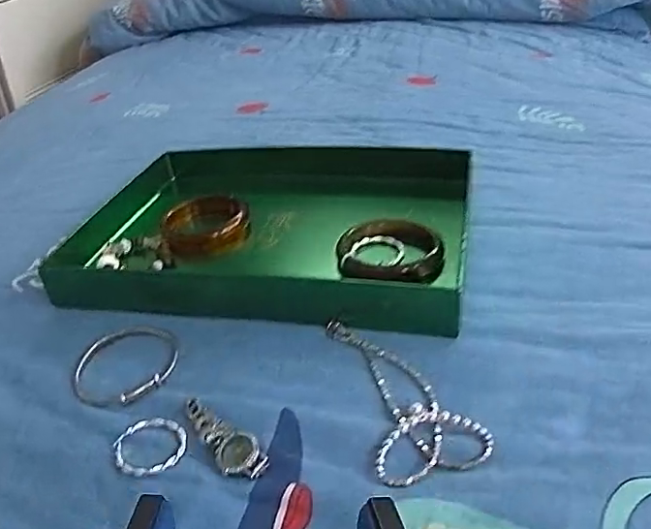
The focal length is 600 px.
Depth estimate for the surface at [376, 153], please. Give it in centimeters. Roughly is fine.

53

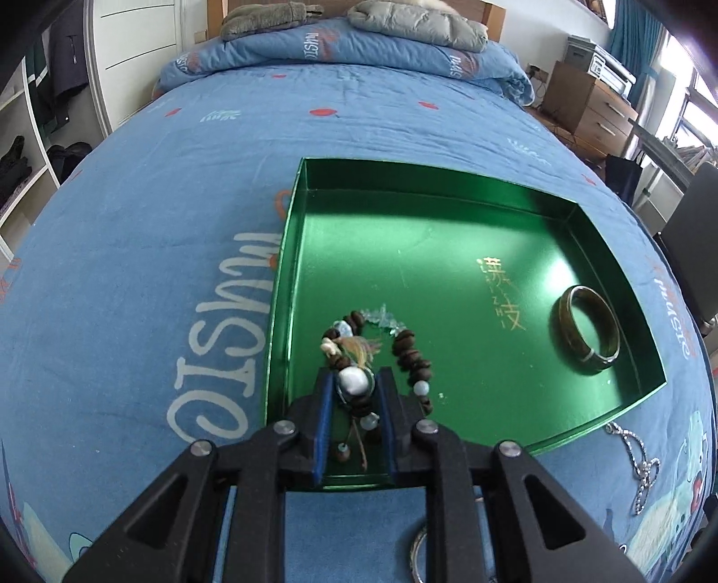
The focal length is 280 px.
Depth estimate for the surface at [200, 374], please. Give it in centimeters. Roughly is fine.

13

